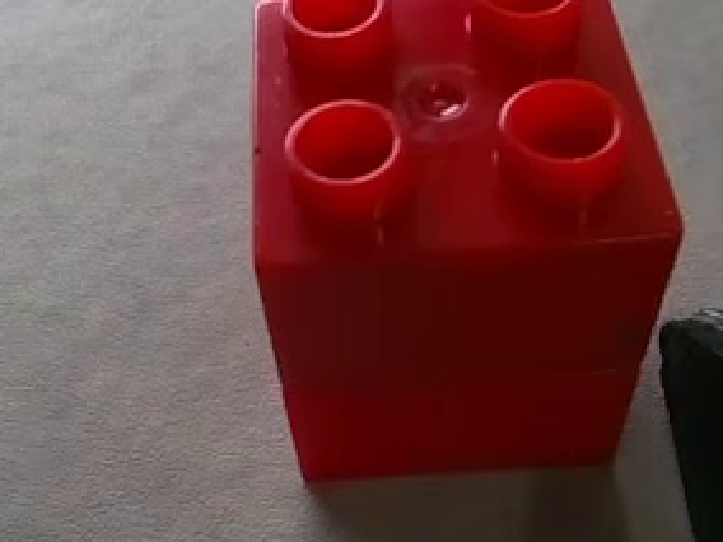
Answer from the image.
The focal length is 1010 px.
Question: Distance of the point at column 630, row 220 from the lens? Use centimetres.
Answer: 7.4

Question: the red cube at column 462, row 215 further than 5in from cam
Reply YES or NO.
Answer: NO

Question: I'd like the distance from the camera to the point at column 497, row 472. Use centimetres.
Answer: 10.5

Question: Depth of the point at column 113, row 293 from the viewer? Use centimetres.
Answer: 11.8

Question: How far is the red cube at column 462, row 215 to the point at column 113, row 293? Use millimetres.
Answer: 57

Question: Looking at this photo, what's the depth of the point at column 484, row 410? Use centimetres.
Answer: 9.1

